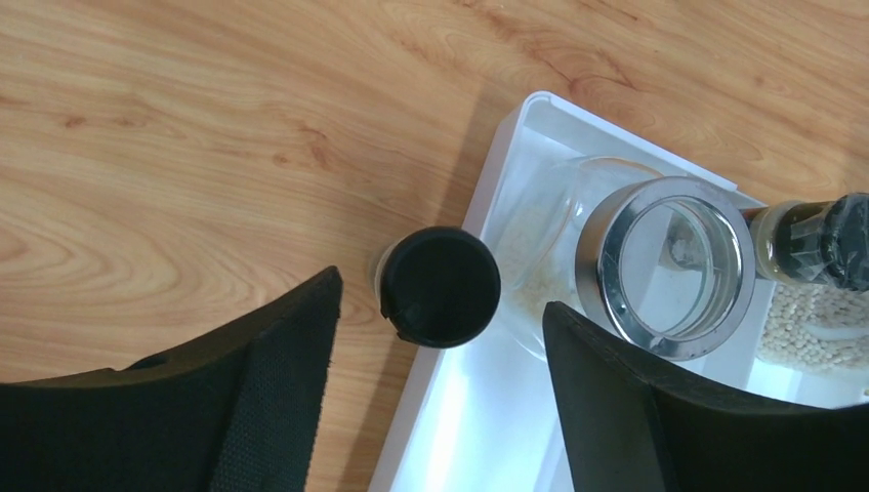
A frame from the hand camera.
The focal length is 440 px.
I'd like to know the width of the tiny dark black-capped shaker near (x=436, y=277). Tell me briefly.

4.1 cm wide.

Of the tiny dark black-capped shaker near (x=436, y=277) and the white divided tray, which one is farther from the camera? Tell me briefly.

The white divided tray, by depth.

